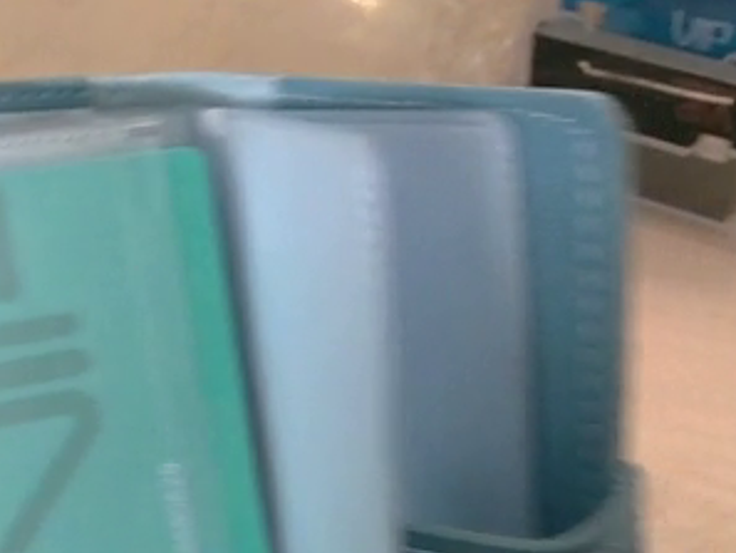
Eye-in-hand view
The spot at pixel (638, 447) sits 34.7 cm from the camera.
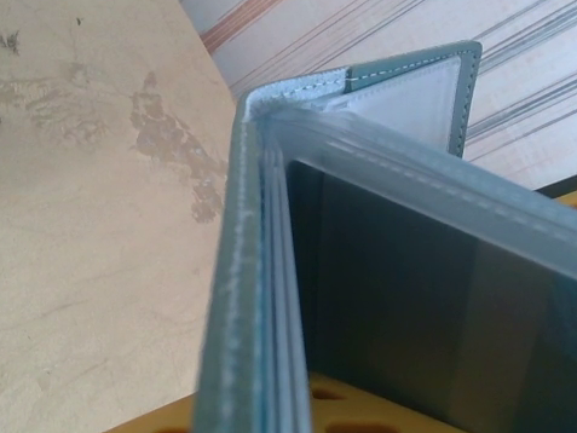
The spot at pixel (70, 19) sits 42.2 cm from the camera.
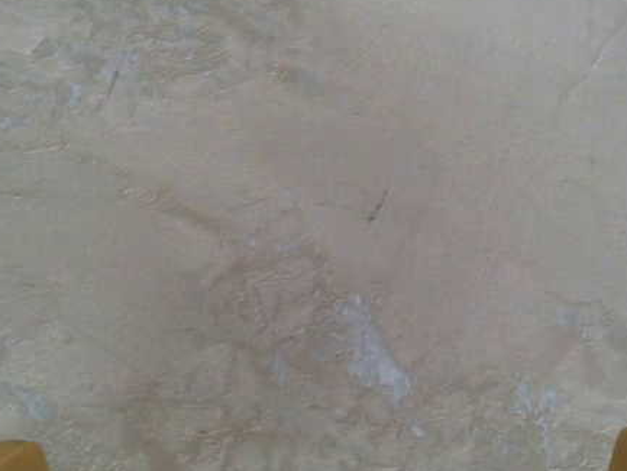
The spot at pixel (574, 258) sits 19.4 cm from the camera.
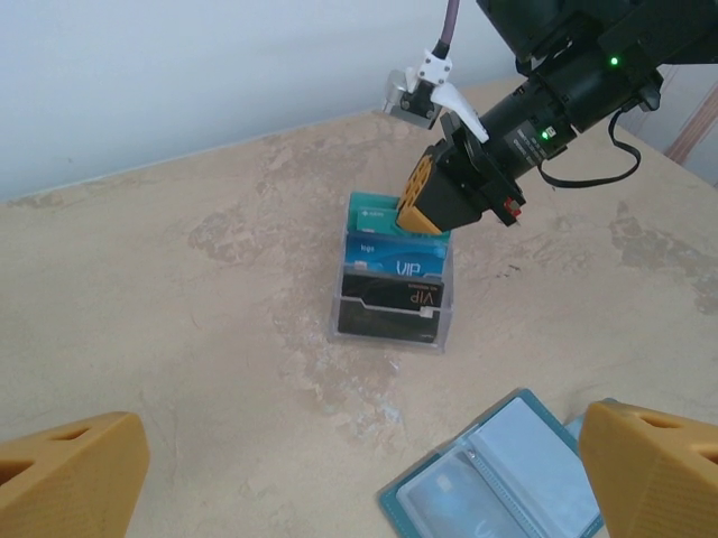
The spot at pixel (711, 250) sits 51.5 cm from the camera.
